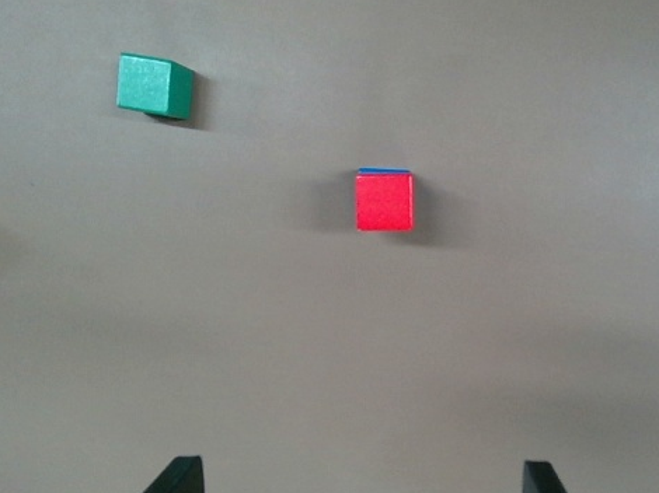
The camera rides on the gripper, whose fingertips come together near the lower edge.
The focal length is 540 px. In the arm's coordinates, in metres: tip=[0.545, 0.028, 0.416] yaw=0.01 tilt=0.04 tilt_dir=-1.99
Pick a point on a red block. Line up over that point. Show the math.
Red block: at (383, 200)
Going straight down, the gripper lands at: (397, 270)
Error right in the picture ≈ -0.009 m
Error up in the picture ≈ 0.076 m
Picture right, in the arm's axes = (cos(yaw), sin(yaw)) = (cos(0.01), sin(0.01)) = (1.000, 0.010)
Picture up, in the arm's axes = (-sin(yaw), cos(yaw)) = (-0.010, 1.000)
Move = error right × picture right + error up × picture up = -0.009 × (1.000, 0.010) + 0.076 × (-0.010, 1.000) = (-0.010, 0.076) m
Goal = tip + move = (0.545, 0.028) + (-0.010, 0.076) = (0.535, 0.104) m
Length of the move = √((-0.010)² + 0.076²) = 0.077 m
Lined up already (within 0.02 m)? 0.077 ≥ 0.02, so no
